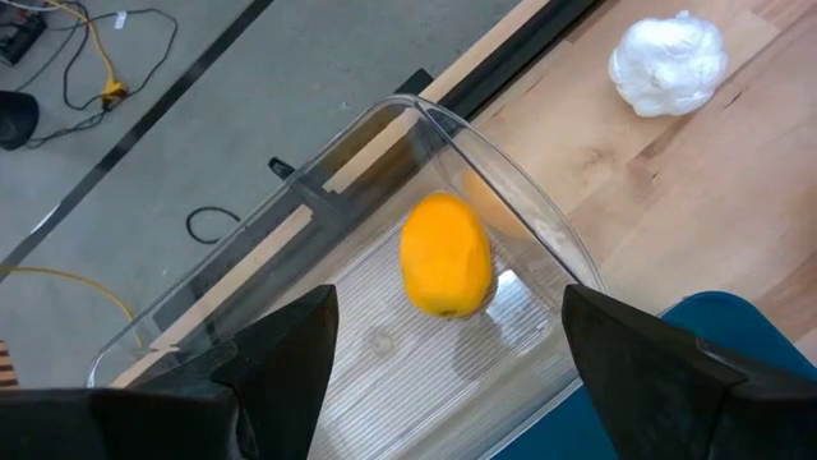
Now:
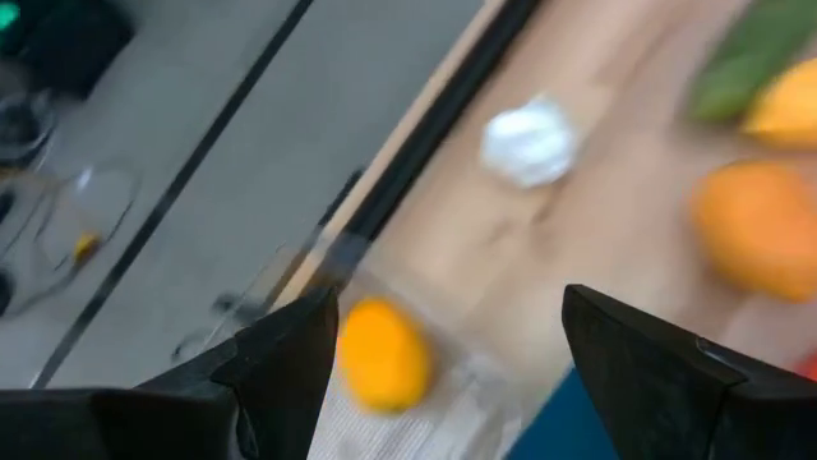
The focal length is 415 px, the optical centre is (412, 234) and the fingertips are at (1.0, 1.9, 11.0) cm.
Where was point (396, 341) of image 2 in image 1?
[468, 241]
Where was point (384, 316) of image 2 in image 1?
[459, 211]
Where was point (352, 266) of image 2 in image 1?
[443, 140]
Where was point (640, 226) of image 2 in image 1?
[768, 188]
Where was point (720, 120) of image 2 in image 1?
out of view
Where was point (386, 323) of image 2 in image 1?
[459, 220]
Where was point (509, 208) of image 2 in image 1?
[616, 136]
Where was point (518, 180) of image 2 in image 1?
[642, 105]
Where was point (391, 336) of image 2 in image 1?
[463, 235]
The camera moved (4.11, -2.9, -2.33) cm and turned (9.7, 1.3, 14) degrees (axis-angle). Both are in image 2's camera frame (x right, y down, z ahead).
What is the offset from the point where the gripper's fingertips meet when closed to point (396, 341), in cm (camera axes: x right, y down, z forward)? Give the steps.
Match in image 1: (468, 241)
Lens distortion: small
Corrected for the turn = (468, 241) rotated by (-9.7, -1.3, -14) degrees = (468, 298)
Disparity in x = 468 - 396 = 72 px
Pixels from centre = 468 - 412 = 56 px
Depth = (focal length * move right - pixels from centre * move ahead) / disparity = (415 * 4.11 - 56 * (-2.33)) / 72 = (1705.65 - (-130.48)) / 72 = 1836.13 / 72 = 25.5 cm
Right of the camera = (x - centre x) * depth / focal length = (396 - 412) * 25.5 / 415 = -1.0 cm
Down from the camera = (y - centre y) * depth / focal length = (341 - 234) * 25.5 / 415 = 6.6 cm
Offset = (right, down, depth) - fingertips = (-1.0, 6.6, 25.5) - (1.0, 1.9, 11.0) = (-2.0, 4.7, 14.5) cm
Between the fingers? no
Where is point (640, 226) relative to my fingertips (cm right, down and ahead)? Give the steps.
Match in image 1: (768, 188)
Lens distortion: small
Corrected for the turn = (768, 188) rotated by (-9.7, -1.3, -14) degrees = (732, 178)
Disparity in x = 732 - 640 = 92 px
Pixels from centre = 732 - 412 = 320 px
Depth = (focal length * move right - pixels from centre * move ahead) / disparity = (415 * 4.11 - 320 * (-2.33)) / 92 = (1705.65 - (-745.6)) / 92 = 2451.25 / 92 = 26.6 cm
Right of the camera = (x - centre x) * depth / focal length = (640 - 412) * 26.6 / 415 = 14.6 cm
Down from the camera = (y - centre y) * depth / focal length = (226 - 234) * 26.6 / 415 = -0.5 cm
Offset = (right, down, depth) - fingertips = (14.6, -0.5, 26.6) - (1.0, 1.9, 11.0) = (13.6, -2.4, 15.6) cm
Between the fingers? no
